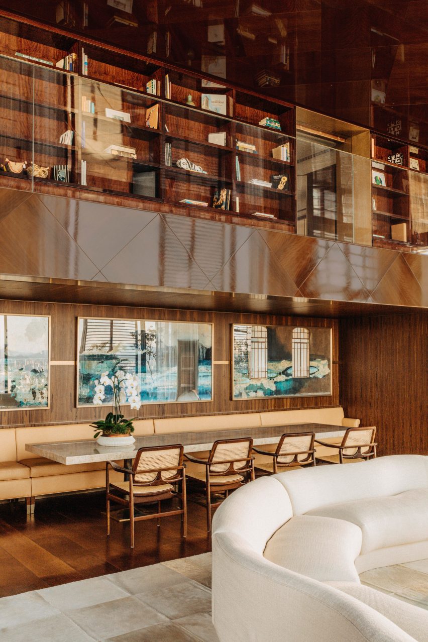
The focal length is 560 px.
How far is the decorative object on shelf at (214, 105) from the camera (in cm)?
702.0
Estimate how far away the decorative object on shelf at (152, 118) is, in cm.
516.0
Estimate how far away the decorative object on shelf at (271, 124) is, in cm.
746.1
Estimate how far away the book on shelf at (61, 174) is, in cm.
467.2
